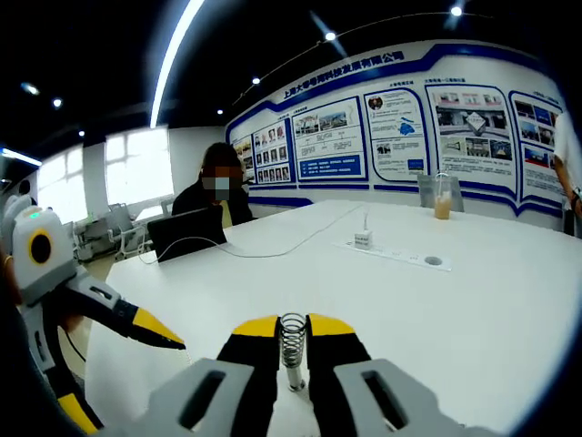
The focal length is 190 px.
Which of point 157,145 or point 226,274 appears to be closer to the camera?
point 226,274

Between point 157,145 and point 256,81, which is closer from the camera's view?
point 256,81

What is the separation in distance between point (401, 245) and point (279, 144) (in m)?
3.01

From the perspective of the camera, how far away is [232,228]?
28.29 inches

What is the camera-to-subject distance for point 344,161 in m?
2.28

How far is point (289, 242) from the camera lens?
514 millimetres

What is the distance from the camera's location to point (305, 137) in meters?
2.60

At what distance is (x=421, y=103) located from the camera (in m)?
1.34

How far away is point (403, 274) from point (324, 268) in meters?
0.15

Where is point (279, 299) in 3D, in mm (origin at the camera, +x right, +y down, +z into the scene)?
(-23, 113, 277)

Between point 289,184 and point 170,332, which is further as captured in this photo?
point 289,184

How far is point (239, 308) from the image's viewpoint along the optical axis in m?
0.26

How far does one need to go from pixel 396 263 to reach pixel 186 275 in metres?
0.44

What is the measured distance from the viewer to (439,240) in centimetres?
39.9

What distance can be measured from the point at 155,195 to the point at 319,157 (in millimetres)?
3679

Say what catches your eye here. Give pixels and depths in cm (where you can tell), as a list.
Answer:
- laptop (186, 233): 48.7 cm
- drink cup (442, 204): 55.1 cm
- coiled spring (292, 340)
- small stand (295, 377): 12.1 cm

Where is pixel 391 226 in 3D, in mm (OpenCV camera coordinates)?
(313, 3, 561)

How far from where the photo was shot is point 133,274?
0.36 meters
